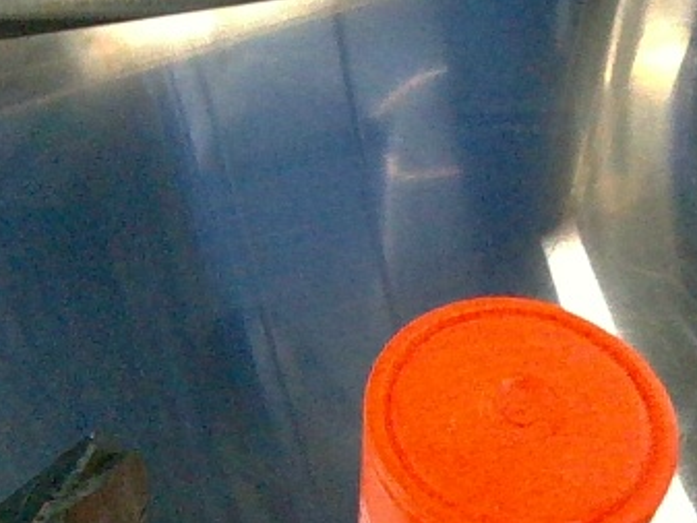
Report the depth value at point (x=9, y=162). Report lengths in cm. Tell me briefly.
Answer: It's roughly 32.6 centimetres from the lens.
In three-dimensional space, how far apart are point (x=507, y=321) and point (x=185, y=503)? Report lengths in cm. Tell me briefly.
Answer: About 11.2 centimetres, straight-line.
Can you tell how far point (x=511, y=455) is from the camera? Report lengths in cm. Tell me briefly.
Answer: Roughly 12.2 centimetres.
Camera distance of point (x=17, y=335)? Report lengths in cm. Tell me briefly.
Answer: About 25.6 centimetres from the camera.
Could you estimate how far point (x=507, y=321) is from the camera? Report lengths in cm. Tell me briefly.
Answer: I'd estimate 14.0 centimetres.
